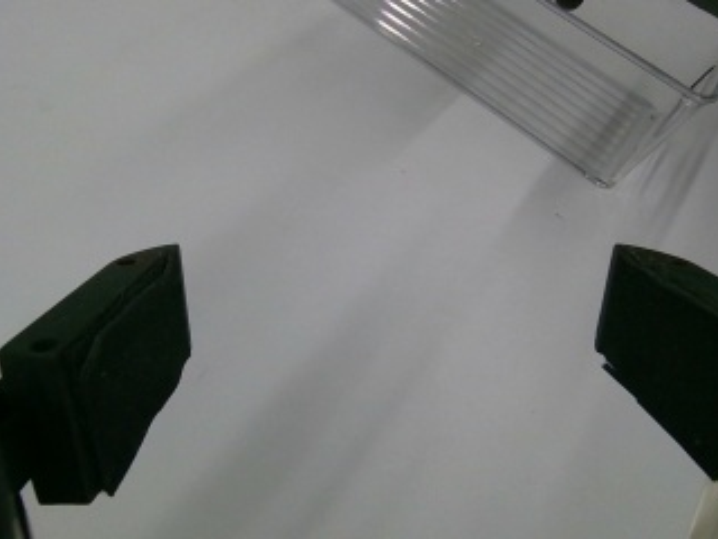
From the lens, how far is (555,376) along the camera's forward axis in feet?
0.74

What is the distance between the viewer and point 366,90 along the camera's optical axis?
287 millimetres

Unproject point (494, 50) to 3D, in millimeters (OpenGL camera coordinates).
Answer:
(90, 146, -322)

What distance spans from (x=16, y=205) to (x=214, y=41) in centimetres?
14.1

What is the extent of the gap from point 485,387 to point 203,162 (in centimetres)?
17.3

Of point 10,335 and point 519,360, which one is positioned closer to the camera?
point 10,335

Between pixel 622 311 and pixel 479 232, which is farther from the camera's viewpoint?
pixel 479 232

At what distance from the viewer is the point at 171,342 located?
0.290ft

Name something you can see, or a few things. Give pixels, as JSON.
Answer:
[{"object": "clear ribbed tray", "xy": [582, 77]}]

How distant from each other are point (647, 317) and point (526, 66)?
0.28 meters

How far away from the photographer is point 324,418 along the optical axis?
199mm

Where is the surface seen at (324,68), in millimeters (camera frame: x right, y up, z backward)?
(-21, 119, -289)

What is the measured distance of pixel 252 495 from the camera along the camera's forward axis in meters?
0.18

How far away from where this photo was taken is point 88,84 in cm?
25.3

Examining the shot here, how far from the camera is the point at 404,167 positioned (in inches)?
10.49

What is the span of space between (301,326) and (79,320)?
147 millimetres

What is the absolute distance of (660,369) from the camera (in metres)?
0.08
